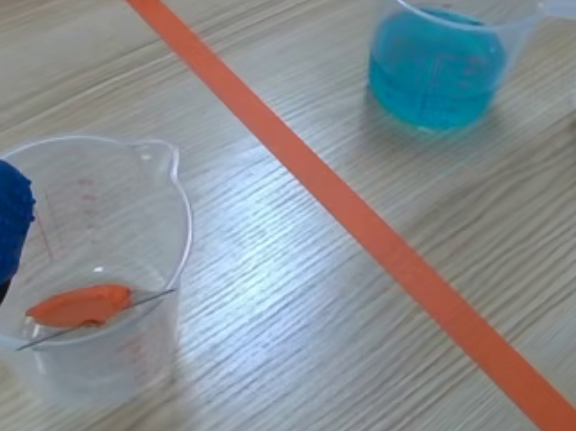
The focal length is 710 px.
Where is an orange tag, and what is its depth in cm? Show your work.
Pixel: (88, 306)
Opposite edges: (27, 313), (130, 301)
Size in pixels = √((130 − 27)² + (313 − 301)²) = 104 px
True size ≈ 4.7 cm
Depth = focal length × true size ÷ size in pixels = 710 × 4.7 ÷ 104 = 32.1 cm
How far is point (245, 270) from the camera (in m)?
0.347
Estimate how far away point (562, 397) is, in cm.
31.1
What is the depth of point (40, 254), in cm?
31.6
